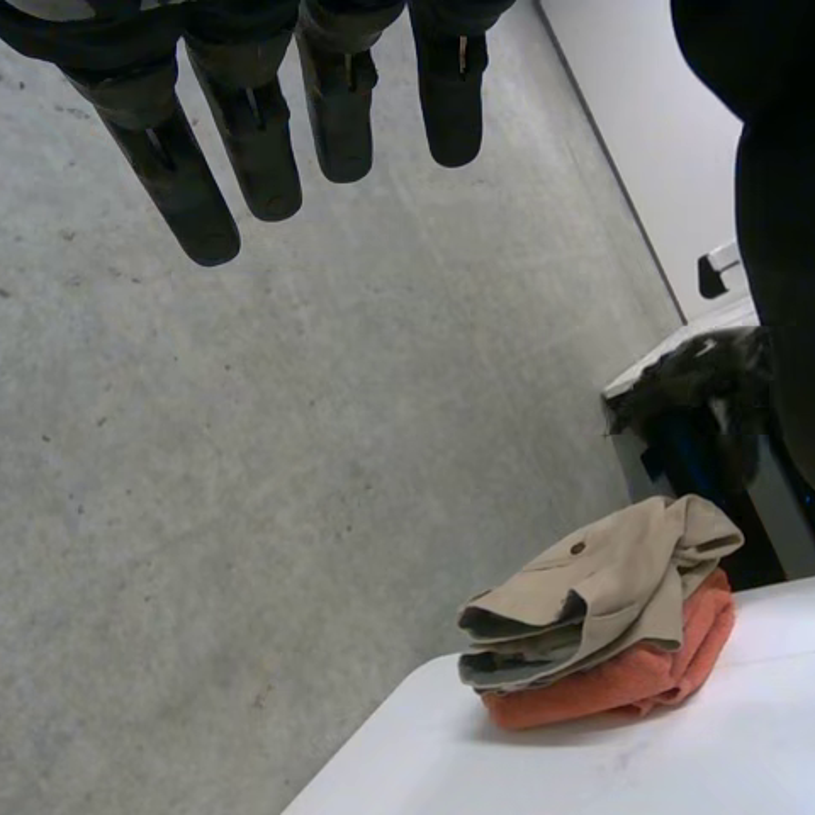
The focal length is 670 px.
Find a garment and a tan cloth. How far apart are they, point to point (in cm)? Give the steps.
Garment: pixel (649, 678), depth ≈ 51.3 cm
Tan cloth: pixel (608, 590), depth ≈ 52.0 cm
Gap in the image plane ≈ 7.4 cm
Depth gap = 52.0 − 51.3 = 0.7 cm
Total distance = √(gap in the image plane² + depth gap²) = √(7.4² + 0.7²) = 7.4 cm
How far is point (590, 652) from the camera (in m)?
0.520
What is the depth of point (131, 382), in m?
0.724
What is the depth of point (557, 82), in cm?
241.3
